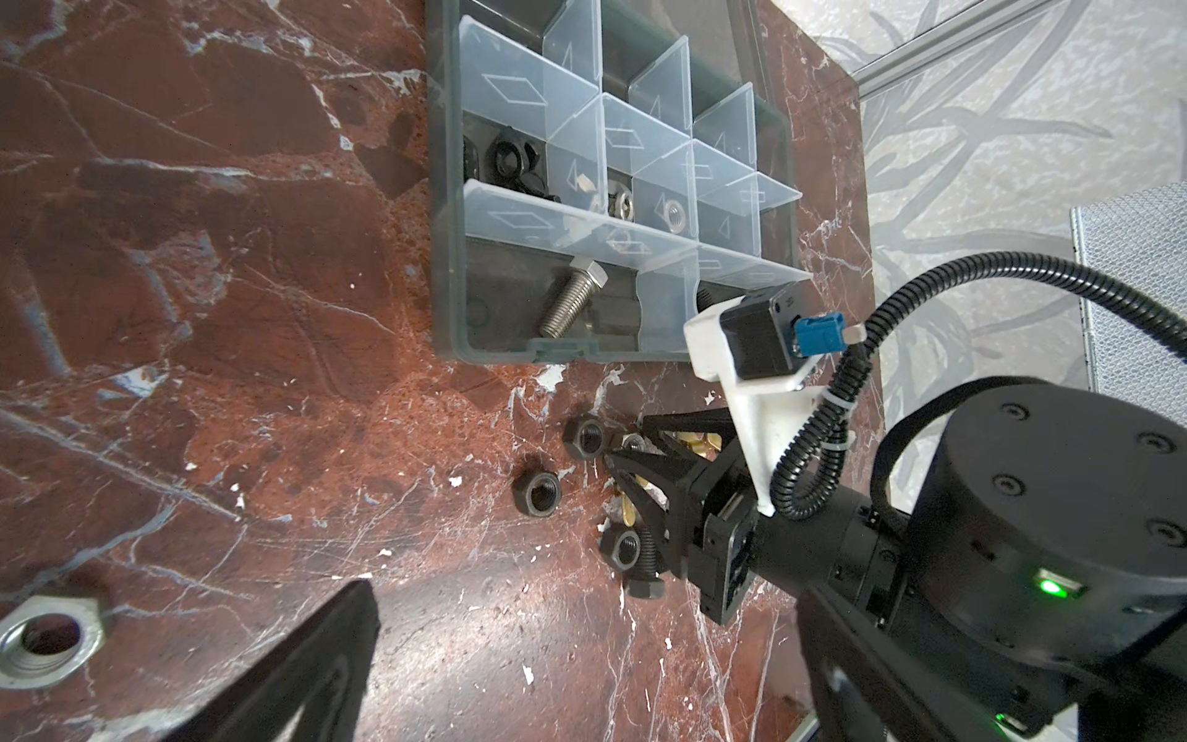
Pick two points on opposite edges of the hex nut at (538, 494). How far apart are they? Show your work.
Real size ≈ 2.7 cm
Opposite edges: (513, 494), (561, 494)
Apparent size = 561 - 513 = 48 px
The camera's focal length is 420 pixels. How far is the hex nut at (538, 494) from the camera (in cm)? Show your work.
Depth = focal length × real size / apparent size = 420 × 2.7 / 48 = 23.6 cm
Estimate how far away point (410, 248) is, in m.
0.208
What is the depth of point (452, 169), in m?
0.176
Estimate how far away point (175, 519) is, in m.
0.152
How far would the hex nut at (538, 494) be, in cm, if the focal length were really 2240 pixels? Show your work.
Depth = focal length × real size / apparent size = 2240 × 2.7 / 48 = 126.0 cm
